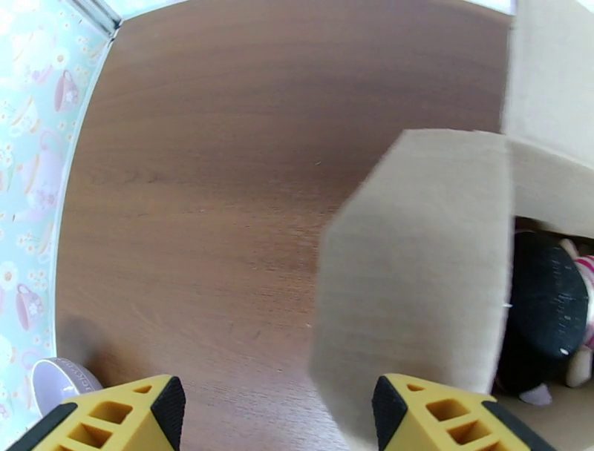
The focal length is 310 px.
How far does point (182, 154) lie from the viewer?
0.944ft

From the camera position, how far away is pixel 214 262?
10.56 inches

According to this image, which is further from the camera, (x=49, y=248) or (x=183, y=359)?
(x=49, y=248)

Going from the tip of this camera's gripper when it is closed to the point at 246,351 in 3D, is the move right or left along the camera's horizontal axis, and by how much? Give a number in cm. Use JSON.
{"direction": "left", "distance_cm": 3.2}

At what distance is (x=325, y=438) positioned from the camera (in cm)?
23.0

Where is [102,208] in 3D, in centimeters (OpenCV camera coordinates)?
(-19.6, -2.8, 30.2)

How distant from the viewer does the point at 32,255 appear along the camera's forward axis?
32.6 cm

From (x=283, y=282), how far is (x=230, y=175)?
4.11 inches

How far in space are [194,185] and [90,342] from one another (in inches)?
8.57

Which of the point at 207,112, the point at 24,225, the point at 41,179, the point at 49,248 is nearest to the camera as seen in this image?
the point at 207,112

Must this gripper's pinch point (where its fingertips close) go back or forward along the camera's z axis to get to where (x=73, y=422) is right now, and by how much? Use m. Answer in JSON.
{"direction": "back", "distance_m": 0.039}

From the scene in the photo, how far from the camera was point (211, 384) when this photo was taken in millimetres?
256

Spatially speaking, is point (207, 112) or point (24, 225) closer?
point (207, 112)

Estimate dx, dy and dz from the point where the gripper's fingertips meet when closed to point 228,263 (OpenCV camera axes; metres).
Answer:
(-0.048, -0.022, 0.175)

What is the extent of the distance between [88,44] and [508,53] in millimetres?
599

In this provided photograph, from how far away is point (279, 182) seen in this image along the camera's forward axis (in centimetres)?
26.5

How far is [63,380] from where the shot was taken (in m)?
0.261

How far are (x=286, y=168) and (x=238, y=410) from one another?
22.1 cm

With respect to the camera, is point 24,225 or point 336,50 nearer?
point 336,50

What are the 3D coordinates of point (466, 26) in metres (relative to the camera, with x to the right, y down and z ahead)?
(0.214, -0.239, 0.244)

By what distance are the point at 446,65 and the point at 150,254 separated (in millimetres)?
350

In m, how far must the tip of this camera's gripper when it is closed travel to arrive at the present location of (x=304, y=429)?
0.191

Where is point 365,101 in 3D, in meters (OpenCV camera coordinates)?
(0.076, -0.119, 0.258)

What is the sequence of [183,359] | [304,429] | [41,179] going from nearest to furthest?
1. [304,429]
2. [183,359]
3. [41,179]

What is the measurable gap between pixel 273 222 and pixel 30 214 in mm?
346

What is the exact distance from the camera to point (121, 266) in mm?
288

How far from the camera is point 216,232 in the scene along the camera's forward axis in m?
0.271
